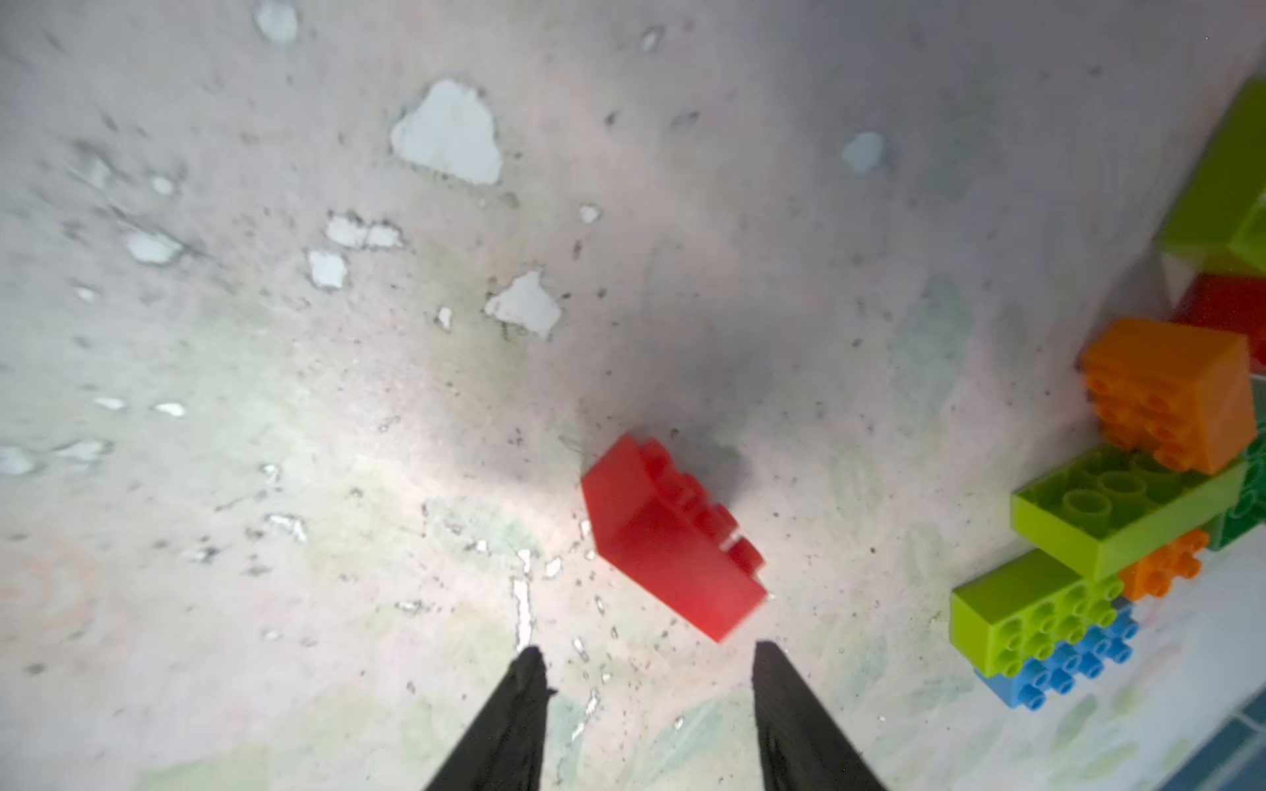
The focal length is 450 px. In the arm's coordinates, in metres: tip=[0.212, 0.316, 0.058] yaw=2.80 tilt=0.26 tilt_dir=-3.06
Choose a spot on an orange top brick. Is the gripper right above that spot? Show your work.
Orange top brick: pixel (1167, 374)
Spot straight below the gripper: (605, 529)
Gap right in the picture ≈ 0.182 m
Gap up in the picture ≈ 0.041 m
Picture right, in the arm's axes = (cos(yaw), sin(yaw)) = (cos(2.80), sin(2.80)) = (-0.942, 0.335)
Picture up, in the arm's axes = (-sin(yaw), cos(yaw)) = (-0.335, -0.942)
Move = gap right × picture right + gap up × picture up = 0.182 × (-0.942, 0.335) + 0.041 × (-0.335, -0.942) = (-0.185, 0.022) m
Goal = tip + move = (0.212, 0.316) + (-0.185, 0.022) = (0.027, 0.338) m
Distance to move = √((-0.185)² + 0.022²) = 0.186 m
Lined up (within 0.02 m)? 0.186 ≥ 0.02, so no
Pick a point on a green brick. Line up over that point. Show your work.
Green brick: pixel (1101, 512)
Spot straight below the gripper: (605, 529)
Gap right in the picture ≈ 0.181 m
Gap up in the picture ≈ -0.009 m, ignoring height (the point only appears above the landing spot because of the viewpoint)
Picture right, in the arm's axes = (cos(yaw), sin(yaw)) = (cos(2.80), sin(2.80)) = (-0.942, 0.335)
Picture up, in the arm's axes = (-sin(yaw), cos(yaw)) = (-0.335, -0.942)
Move = gap right × picture right + gap up × picture up = 0.181 × (-0.942, 0.335) + (-0.009) × (-0.335, -0.942) = (-0.167, 0.069) m
Goal = tip + move = (0.212, 0.316) + (-0.167, 0.069) = (0.045, 0.385) m
Distance to move = √((-0.167)² + 0.069²) = 0.181 m
Lined up before the move (within 0.02 m)? 0.181 ≥ 0.02, so no
